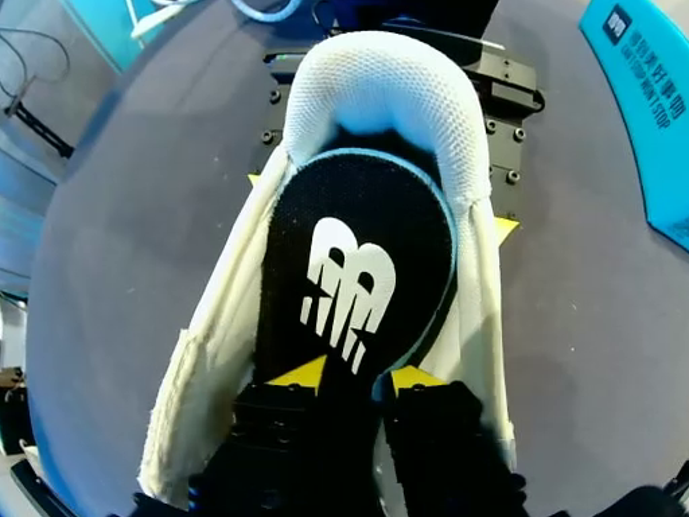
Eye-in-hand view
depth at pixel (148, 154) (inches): 7.6
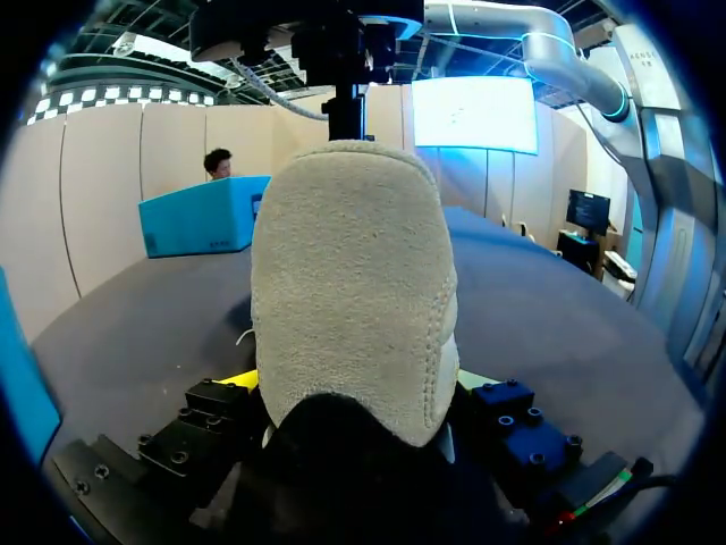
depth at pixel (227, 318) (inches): 8.1
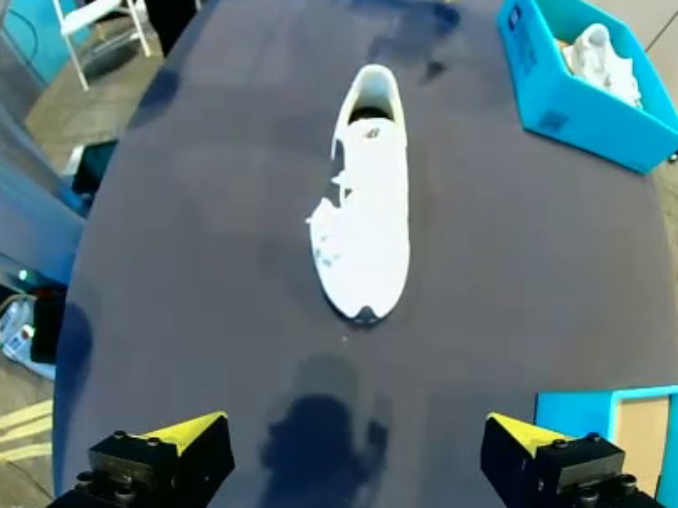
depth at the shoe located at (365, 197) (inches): 14.2
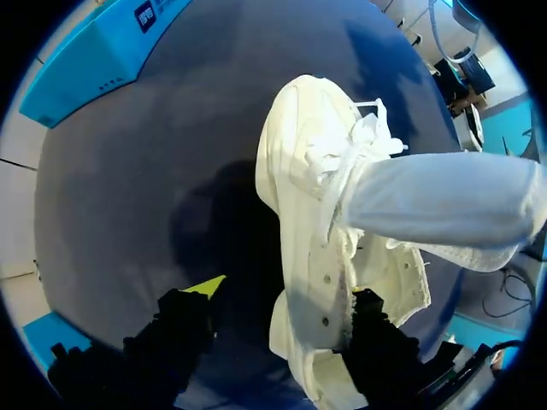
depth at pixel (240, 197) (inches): 6.5
